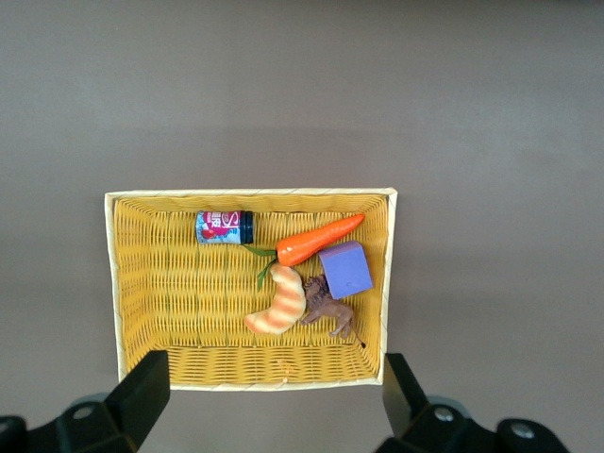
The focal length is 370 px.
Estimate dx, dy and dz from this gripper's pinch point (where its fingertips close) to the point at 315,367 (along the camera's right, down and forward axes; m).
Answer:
(0.028, 0.154, 0.393)

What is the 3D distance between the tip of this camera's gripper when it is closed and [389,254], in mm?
371

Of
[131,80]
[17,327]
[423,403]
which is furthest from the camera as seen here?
[17,327]

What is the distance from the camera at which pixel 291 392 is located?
600 millimetres

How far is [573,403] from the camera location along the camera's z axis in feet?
2.08

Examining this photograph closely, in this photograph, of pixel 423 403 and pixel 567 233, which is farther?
pixel 567 233

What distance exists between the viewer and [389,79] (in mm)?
538

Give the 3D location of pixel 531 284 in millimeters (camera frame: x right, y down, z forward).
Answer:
(375, 93, 598)

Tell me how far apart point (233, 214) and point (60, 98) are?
297 mm

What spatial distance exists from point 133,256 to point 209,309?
0.456ft

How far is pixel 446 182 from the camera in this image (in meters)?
0.56

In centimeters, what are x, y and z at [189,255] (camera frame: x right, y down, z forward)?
(-17.5, 4.2, 55.6)

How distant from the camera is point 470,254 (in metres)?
0.58

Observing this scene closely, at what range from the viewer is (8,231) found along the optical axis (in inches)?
21.10

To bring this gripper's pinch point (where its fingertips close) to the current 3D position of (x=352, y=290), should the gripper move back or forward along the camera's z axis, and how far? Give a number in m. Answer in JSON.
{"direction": "forward", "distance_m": 0.353}

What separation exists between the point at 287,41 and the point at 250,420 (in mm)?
597

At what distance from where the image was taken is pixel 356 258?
513 mm

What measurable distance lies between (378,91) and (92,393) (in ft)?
2.13

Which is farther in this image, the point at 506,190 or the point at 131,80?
the point at 506,190

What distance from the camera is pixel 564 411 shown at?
63.4cm

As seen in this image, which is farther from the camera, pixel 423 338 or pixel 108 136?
pixel 423 338

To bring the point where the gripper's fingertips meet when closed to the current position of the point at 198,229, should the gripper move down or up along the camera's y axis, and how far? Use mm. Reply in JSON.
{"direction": "up", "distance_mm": 57}

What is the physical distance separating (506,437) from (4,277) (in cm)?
67.8

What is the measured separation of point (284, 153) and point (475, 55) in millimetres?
320

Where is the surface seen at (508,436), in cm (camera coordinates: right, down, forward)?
(5.3, 5.4, 9.4)

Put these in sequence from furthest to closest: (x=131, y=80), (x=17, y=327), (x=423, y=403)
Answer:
1. (x=17, y=327)
2. (x=131, y=80)
3. (x=423, y=403)

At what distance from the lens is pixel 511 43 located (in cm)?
54.1
